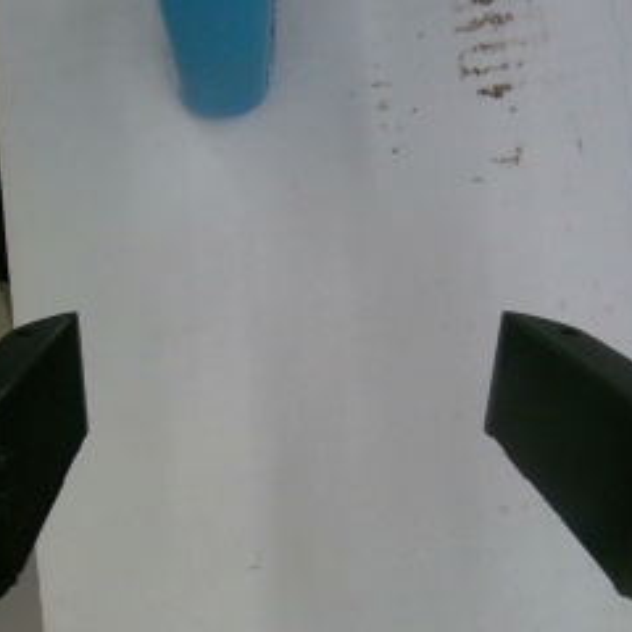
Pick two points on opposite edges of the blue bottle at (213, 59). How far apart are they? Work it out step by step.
Actual size ≈ 4.0 cm
Endpoints: (172, 59), (272, 59)
Apparent size = 272 − 172 = 100 px
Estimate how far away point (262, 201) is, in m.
0.27
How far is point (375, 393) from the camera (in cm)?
26.2
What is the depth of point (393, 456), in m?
0.26
